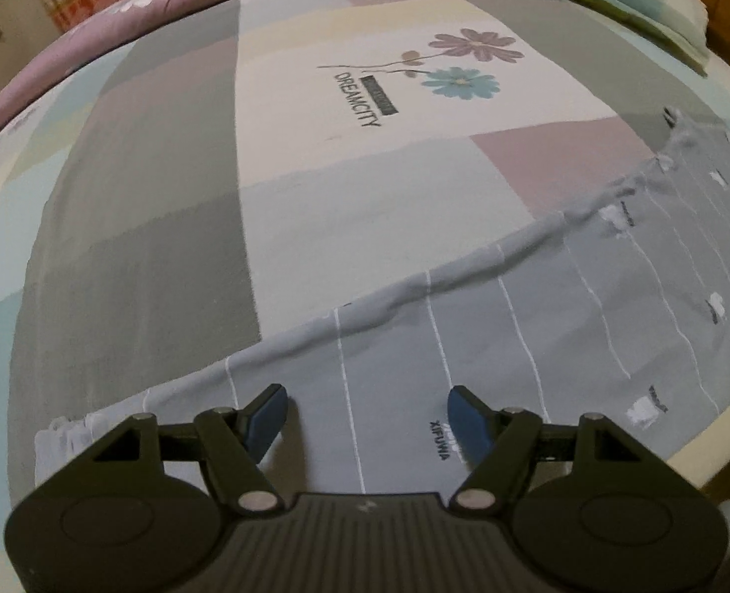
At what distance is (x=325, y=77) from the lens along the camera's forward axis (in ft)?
1.016

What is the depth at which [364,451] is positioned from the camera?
0.150m

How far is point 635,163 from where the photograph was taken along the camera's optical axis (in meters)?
0.229

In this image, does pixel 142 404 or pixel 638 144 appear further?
pixel 638 144

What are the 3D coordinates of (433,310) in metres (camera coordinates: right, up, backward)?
(0.033, -0.007, -0.179)

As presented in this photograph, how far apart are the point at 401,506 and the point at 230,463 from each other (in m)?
0.038

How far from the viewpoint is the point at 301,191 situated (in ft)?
0.759

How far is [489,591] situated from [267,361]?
0.149 meters

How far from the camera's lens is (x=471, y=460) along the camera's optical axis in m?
0.143

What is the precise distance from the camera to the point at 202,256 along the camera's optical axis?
214mm

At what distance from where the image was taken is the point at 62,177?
0.983 ft

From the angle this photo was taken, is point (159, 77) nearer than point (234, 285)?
No

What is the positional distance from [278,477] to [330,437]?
0.030 metres

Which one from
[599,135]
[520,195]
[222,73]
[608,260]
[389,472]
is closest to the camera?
[389,472]

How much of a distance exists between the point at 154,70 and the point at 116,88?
0.237ft

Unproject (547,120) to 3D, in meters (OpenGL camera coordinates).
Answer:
(0.154, 0.150, -0.259)

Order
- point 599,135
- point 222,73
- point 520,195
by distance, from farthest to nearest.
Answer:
1. point 222,73
2. point 599,135
3. point 520,195

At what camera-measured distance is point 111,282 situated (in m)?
0.215

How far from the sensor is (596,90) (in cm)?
28.5

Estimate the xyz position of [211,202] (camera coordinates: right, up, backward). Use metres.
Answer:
(-0.106, 0.065, -0.236)

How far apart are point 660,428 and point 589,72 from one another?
379 mm

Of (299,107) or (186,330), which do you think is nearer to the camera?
(186,330)

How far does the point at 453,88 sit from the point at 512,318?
22.8cm
